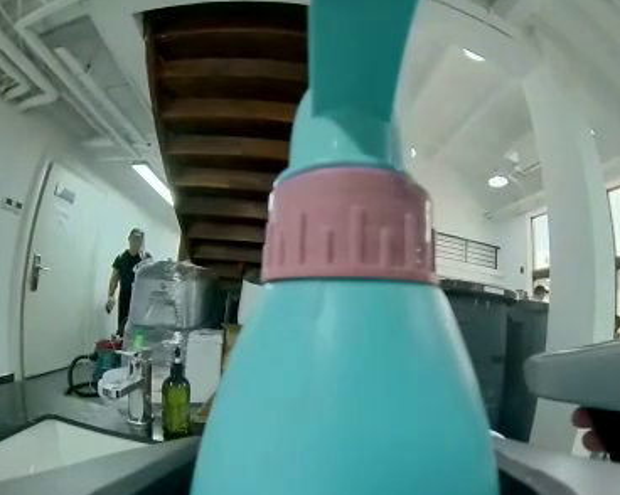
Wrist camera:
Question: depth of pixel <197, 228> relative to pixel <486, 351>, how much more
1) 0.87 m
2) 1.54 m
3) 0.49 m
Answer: 2)

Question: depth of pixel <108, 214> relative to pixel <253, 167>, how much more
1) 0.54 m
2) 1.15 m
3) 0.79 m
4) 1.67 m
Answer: 3)

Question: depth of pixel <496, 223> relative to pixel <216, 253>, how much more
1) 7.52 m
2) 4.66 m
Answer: 2)

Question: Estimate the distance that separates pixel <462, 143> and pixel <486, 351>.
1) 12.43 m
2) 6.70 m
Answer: 2)

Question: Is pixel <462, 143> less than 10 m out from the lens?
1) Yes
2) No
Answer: 1)

